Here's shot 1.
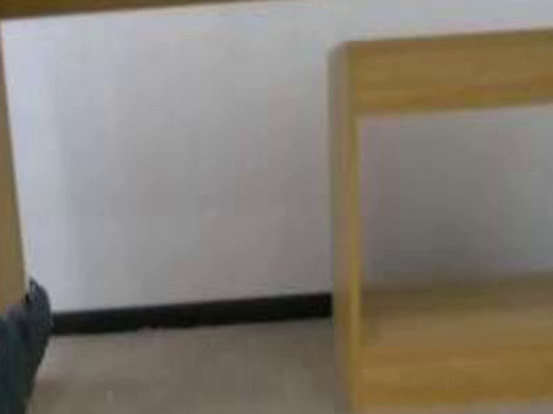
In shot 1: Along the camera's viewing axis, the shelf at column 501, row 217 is 1.63 m out.
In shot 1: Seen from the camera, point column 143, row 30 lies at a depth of 1.59 m.
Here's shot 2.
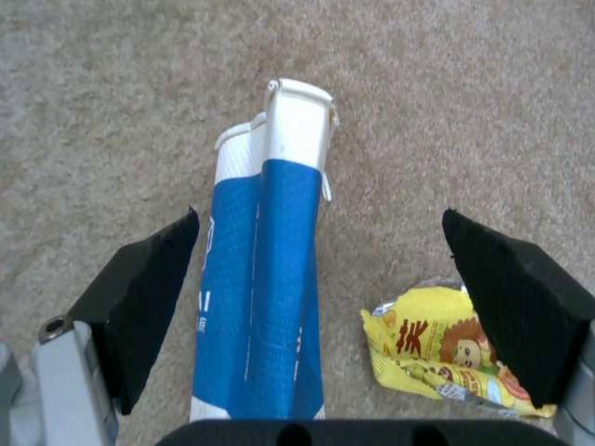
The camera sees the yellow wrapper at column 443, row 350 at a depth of 0.18 m.
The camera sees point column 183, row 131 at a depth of 0.20 m.
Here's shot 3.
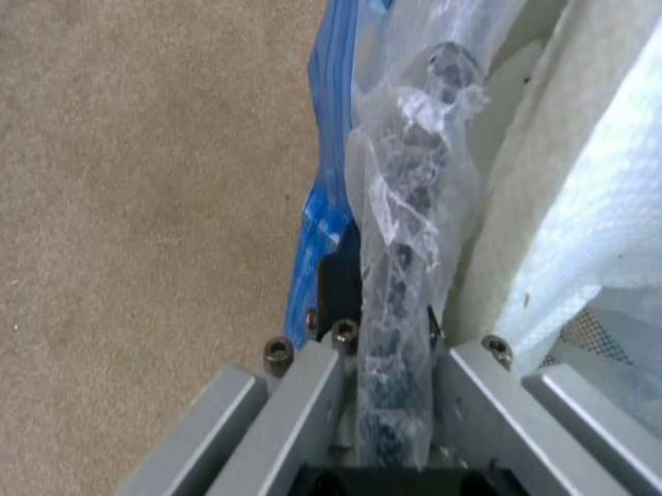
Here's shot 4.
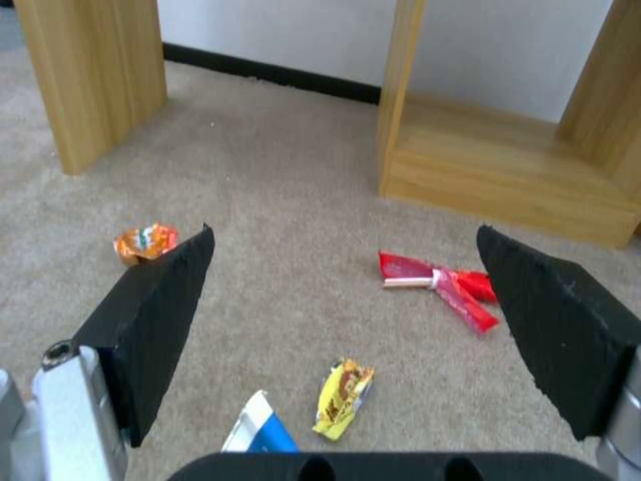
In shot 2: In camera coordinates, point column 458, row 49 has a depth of 0.28 m.
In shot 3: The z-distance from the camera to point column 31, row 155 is 0.38 m.
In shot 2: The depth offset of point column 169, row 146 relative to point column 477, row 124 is -0.07 m.
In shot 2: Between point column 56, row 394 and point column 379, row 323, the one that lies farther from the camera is point column 379, row 323.
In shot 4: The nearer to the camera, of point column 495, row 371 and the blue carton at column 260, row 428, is the blue carton at column 260, row 428.
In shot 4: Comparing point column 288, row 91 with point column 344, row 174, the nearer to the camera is point column 344, row 174.
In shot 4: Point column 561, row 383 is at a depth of 0.09 m.
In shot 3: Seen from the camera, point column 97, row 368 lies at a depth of 0.37 m.
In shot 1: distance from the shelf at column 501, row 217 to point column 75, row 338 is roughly 1.07 m
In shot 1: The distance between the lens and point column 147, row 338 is 1.60 m.
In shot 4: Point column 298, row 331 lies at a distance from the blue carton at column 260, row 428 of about 0.18 m.
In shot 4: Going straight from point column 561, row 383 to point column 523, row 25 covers 1.21 m.
